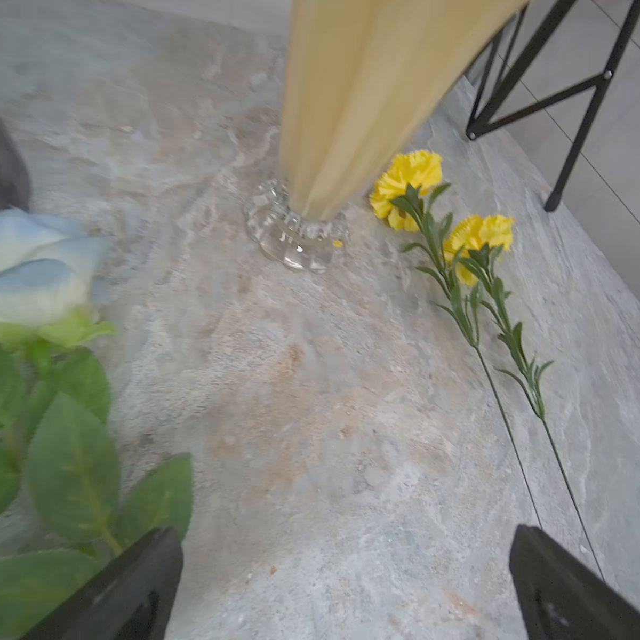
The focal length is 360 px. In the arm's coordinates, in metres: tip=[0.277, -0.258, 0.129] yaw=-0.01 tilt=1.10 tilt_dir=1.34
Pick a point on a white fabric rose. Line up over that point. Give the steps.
White fabric rose: pixel (4, 268)
Going straight down, the gripper lands at: (260, 559)
Gap right in the image: about -0.131 m
Gap up in the image: about 0.094 m
Image right, in the arm's axes = (cos(yaw), sin(yaw)) = (cos(-0.01), sin(-0.01)) = (1.000, -0.010)
Image up, in the arm's axes = (-sin(yaw), cos(yaw)) = (0.010, 1.000)
Move = gap right * image right + gap up * image up = -0.131 * (1.000, -0.010) + 0.094 * (0.010, 1.000) = (-0.130, 0.095) m
New position = tip + move = (0.277, -0.258) + (-0.130, 0.095) = (0.147, -0.163) m
Length of the move = sqrt((-0.130)^2 + 0.095^2) = 0.161 m
Lined up before the move (within 0.02 m)? 0.161 >= 0.02, so no
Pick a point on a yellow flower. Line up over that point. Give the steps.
Yellow flower: pixel (416, 169)
Going straight down, the gripper lands at: (260, 559)
Gap right in the image: about 0.092 m
Gap up in the image: about 0.287 m
Image right, in the arm's axes = (cos(yaw), sin(yaw)) = (cos(-0.01), sin(-0.01)) = (1.000, -0.010)
Image up, in the arm's axes = (-sin(yaw), cos(yaw)) = (0.010, 1.000)
Move = gap right * image right + gap up * image up = 0.092 * (1.000, -0.010) + 0.287 * (0.010, 1.000) = (0.095, 0.286) m
New position = tip + move = (0.277, -0.258) + (0.095, 0.286) = (0.372, 0.028) m
Length of the move = sqrt(0.095^2 + 0.286^2) = 0.301 m
Lined up before the move (within 0.02 m)? 0.301 >= 0.02, so no
